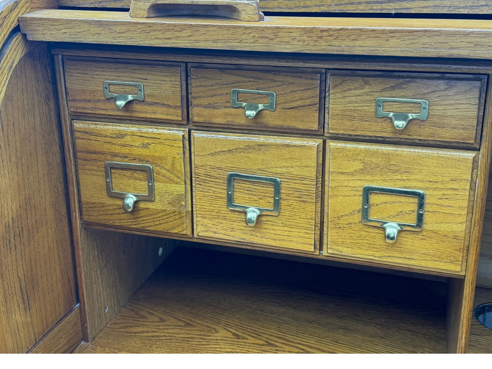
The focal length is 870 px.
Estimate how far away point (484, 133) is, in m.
0.95
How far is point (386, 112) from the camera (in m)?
0.97
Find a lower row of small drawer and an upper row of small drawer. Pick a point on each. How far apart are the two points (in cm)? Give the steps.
Lower row of small drawer: at (281, 192), depth ≈ 103.5 cm
Upper row of small drawer: at (282, 97), depth ≈ 100.3 cm
Difference in the image plane ≈ 11.0 cm
Depth difference = 103.5 - 100.3 = 3.2 cm
Straight-line distance = sqrt(difference in the image plane^2 + depth difference^2) = sqrt(11.0^2 + 3.2^2) = 11.5 cm
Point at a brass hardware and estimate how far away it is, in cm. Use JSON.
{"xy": [389, 224], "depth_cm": 100.5}
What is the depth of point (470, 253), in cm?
99.4
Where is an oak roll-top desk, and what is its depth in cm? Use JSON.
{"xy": [246, 159], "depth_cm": 103.3}
